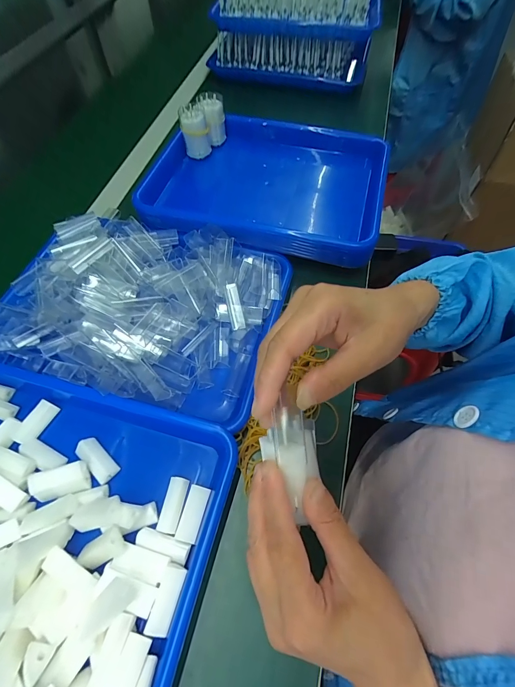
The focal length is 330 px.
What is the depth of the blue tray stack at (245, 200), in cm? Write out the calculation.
Edge pixels: (139, 187), (379, 235)
True size ≈ 36.9 cm
Size in the image = √((379 - 139)² + (235 - 187)²) = 245 px
Depth = focal length × true size / size in the image = 330 × 36.9 / 245 = 49.7 cm
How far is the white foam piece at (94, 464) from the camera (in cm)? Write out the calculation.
Edge pixels: (80, 440), (112, 478)
True size ≈ 4.8 cm
Size in the image = √((112 - 80)² + (478 - 440)²) = 50 px
Depth = focal length × true size / size in the image = 330 × 4.8 / 50 = 31.7 cm
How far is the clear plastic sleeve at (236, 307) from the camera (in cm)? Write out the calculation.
Edge pixels: (229, 283), (239, 329)
True size ≈ 5.4 cm
Size in the image = √((239 - 229)² + (329 - 283)²) = 47 px
Depth = focal length × true size / size in the image = 330 × 5.4 / 47 = 37.9 cm
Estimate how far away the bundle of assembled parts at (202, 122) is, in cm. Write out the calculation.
Edge pixels: (202, 93), (202, 159)
True size ≈ 10.4 cm
Size in the image = 159 - 93 = 66 px
Depth = focal length × true size / size in the image = 330 × 10.4 / 66 = 52.0 cm
